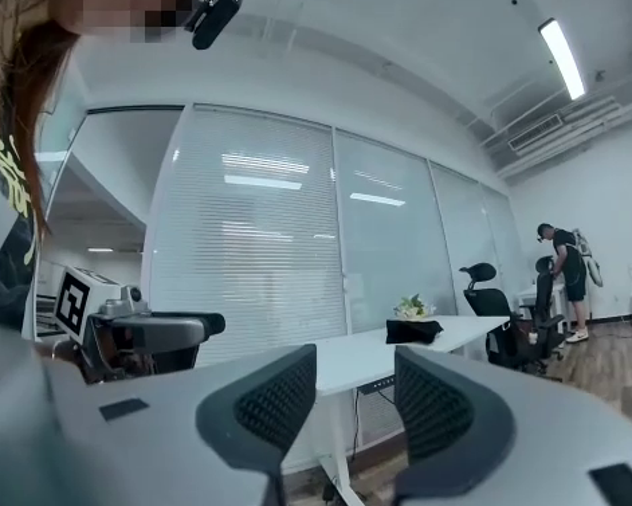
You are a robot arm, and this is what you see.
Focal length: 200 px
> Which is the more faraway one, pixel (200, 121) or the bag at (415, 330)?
Pixel (200, 121)
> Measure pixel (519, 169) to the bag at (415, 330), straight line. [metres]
Around 3.68 meters
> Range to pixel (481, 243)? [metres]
Around 1.85 meters
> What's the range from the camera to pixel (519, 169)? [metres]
Around 2.17 meters
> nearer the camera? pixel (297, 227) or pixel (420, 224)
Pixel (297, 227)
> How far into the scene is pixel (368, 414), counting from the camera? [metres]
Around 1.06 meters
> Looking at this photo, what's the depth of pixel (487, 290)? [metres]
Around 1.06 meters
